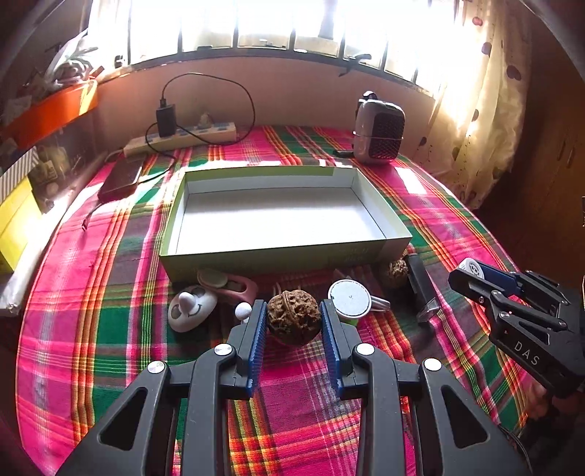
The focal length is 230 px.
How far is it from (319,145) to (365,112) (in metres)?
0.140

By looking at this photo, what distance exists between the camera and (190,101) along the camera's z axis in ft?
1.405

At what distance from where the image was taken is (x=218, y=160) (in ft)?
1.147

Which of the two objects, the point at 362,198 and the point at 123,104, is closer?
the point at 362,198

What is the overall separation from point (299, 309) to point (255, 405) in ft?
0.271

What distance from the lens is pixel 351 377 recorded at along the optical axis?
6.9cm

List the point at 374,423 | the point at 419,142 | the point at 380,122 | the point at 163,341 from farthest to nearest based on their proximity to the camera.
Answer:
the point at 419,142 > the point at 380,122 > the point at 163,341 > the point at 374,423

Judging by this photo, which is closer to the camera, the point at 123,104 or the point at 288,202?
the point at 288,202

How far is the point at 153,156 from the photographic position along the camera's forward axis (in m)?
0.369

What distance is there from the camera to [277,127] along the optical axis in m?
0.525

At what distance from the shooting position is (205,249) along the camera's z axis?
214 mm

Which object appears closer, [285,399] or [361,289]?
[285,399]

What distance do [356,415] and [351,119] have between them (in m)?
0.683

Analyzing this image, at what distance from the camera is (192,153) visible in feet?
1.229

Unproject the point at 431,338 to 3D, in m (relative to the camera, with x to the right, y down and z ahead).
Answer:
(0.129, 0.084, 0.169)

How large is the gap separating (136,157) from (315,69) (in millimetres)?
475

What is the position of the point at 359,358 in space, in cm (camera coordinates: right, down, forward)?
(2.5, 4.0, 7.3)

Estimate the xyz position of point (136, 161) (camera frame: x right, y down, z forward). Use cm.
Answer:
(-29.5, -16.5, 32.8)

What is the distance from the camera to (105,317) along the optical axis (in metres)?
0.145

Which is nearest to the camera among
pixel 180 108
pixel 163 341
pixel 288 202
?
pixel 163 341

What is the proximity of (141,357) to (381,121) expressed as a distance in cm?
47.8

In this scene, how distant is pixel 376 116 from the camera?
0.337 m

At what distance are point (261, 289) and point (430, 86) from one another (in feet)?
2.803
